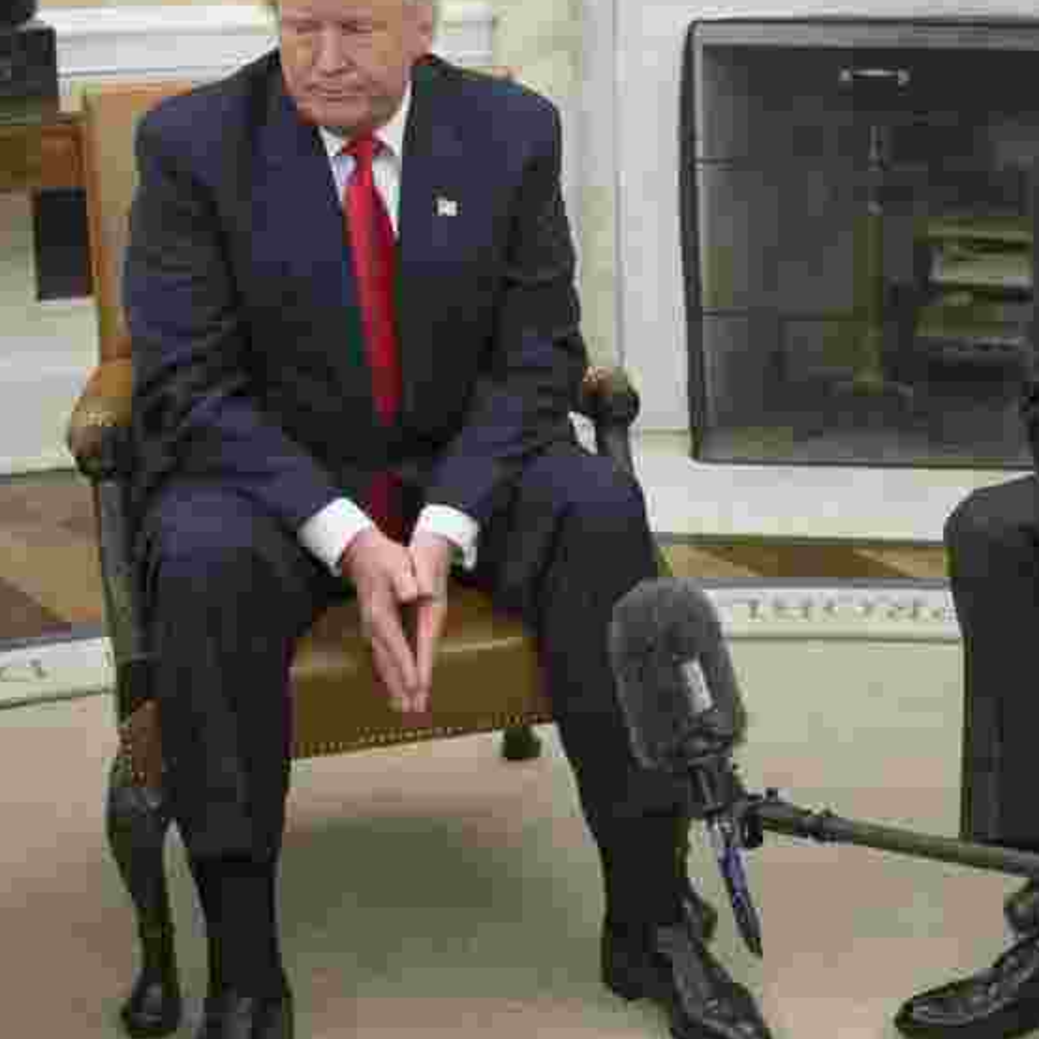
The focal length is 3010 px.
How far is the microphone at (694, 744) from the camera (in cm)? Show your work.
Edge pixels: (646, 580), (751, 953)
Physical span across the line of sight ≈ 17.7 cm
Span in the image = √((751 − 646)² + (953 − 580)²) = 387 px
Distance = focal length × physical span ÷ span in the image = 3010 × 17.7 ÷ 387 = 137.7 cm
